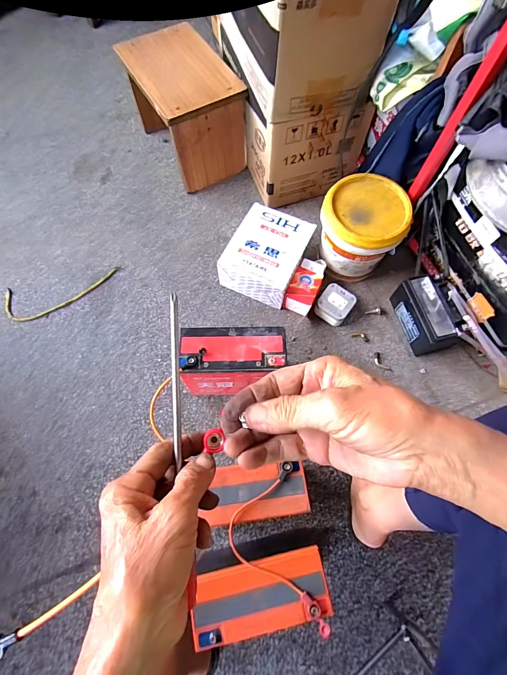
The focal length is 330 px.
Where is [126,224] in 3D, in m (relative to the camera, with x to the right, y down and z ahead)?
(-0.324, -0.288, 0.846)

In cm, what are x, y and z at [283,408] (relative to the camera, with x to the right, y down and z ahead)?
(1.9, 4.5, 21.1)

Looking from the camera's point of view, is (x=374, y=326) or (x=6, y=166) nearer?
(x=374, y=326)

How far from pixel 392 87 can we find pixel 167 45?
531 millimetres

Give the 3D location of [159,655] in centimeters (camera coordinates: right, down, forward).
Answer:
(-4.8, 16.4, 17.1)

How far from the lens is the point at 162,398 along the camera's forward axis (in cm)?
68.1

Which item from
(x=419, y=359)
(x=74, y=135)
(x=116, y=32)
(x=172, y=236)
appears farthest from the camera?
(x=116, y=32)

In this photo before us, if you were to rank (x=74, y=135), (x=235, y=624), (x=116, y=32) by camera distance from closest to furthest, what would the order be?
1. (x=235, y=624)
2. (x=74, y=135)
3. (x=116, y=32)

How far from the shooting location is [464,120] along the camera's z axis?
512 millimetres

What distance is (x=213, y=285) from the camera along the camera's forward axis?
2.589 feet

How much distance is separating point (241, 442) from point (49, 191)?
970mm

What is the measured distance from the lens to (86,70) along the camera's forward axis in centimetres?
107.0

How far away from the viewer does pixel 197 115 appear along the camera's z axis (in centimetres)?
72.4

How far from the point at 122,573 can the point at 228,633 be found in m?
0.35

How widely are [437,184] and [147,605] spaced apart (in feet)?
2.54

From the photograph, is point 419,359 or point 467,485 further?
point 419,359

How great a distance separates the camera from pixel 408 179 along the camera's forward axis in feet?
2.27

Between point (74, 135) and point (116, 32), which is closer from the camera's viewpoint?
point (74, 135)

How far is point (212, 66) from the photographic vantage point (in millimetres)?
748

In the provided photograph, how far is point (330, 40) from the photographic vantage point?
541 millimetres

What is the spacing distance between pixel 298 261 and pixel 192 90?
0.44 metres

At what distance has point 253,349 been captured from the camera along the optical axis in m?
0.55

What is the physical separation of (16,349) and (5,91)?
0.86 metres
